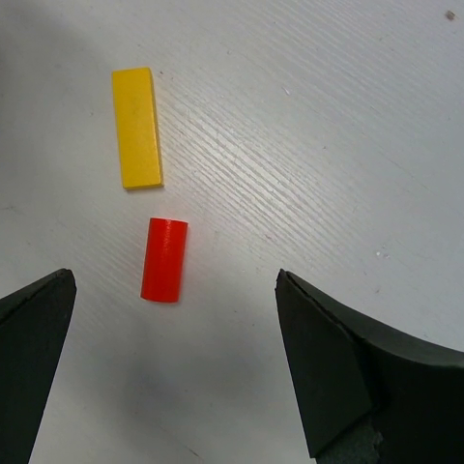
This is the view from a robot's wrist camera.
If the items were numbered upward starting from the bottom of the picture, which of the red cylinder @ (163, 265) or the long yellow block @ (133, 86) gets the smaller number?
The red cylinder
Ranked by vertical place in the image, with rank 1 nearest the top edge, which of the red cylinder @ (163, 265) or the long yellow block @ (133, 86) has the higher-numbered rank?
The red cylinder
